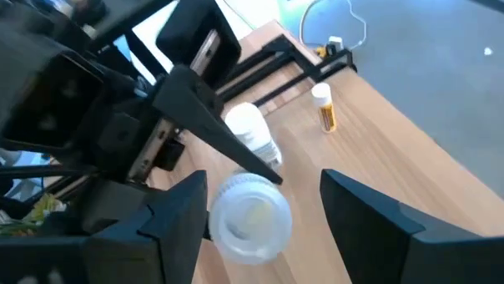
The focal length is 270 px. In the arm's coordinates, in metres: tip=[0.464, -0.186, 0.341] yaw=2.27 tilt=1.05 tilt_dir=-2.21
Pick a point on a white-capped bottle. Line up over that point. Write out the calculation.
White-capped bottle: pixel (247, 215)
Spot straight below the gripper: (269, 180)
Offset right in the image ≈ -0.010 m
Offset up in the image ≈ -0.013 m
Image right, in the arm's axes = (cos(yaw), sin(yaw)) = (cos(2.27), sin(2.27)) = (-0.644, 0.765)
Image up, in the arm's axes = (-sin(yaw), cos(yaw)) = (-0.765, -0.644)
Move = offset right · image right + offset up · image up = -0.010 · (-0.644, 0.765) + (-0.013) · (-0.765, -0.644) = (0.016, 0.001) m
New position = tip + move = (0.464, -0.186) + (0.016, 0.001) = (0.480, -0.185) m
Length of the move = √(0.016² + 0.001²) = 0.016 m
Lined up before moving (within 0.02 m)? 0.016 < 0.02, so yes
